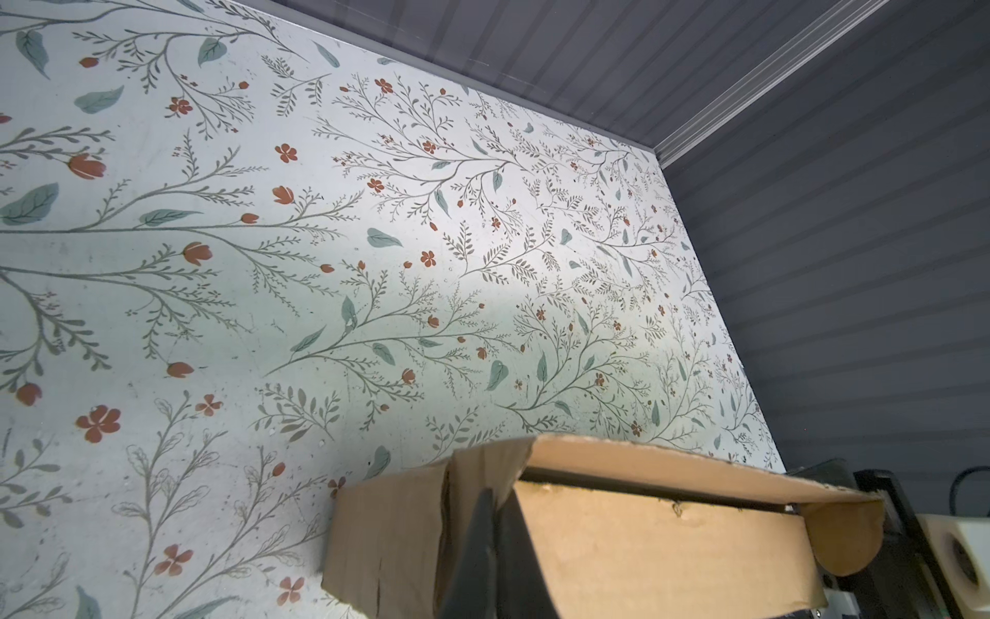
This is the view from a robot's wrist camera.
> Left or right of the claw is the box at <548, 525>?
Right
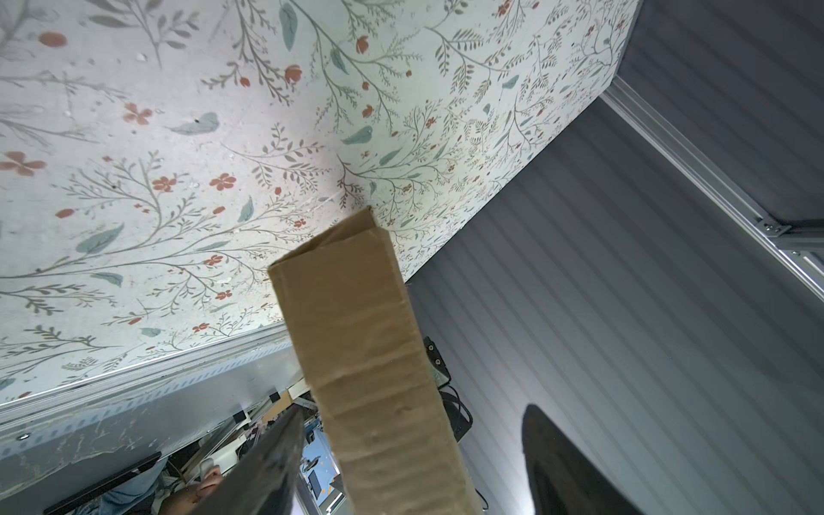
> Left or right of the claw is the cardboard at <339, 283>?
Left
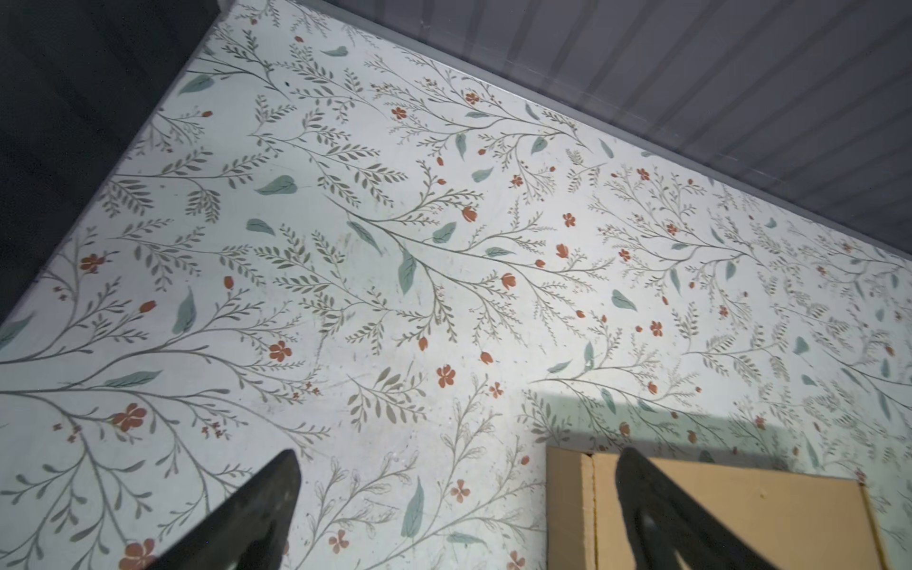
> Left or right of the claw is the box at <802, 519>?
Right
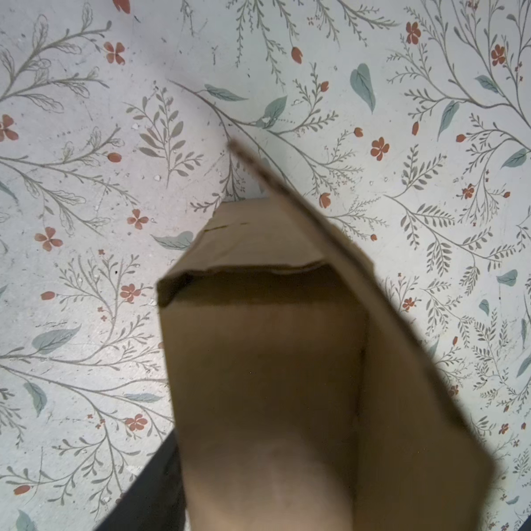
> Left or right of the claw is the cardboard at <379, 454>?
Right
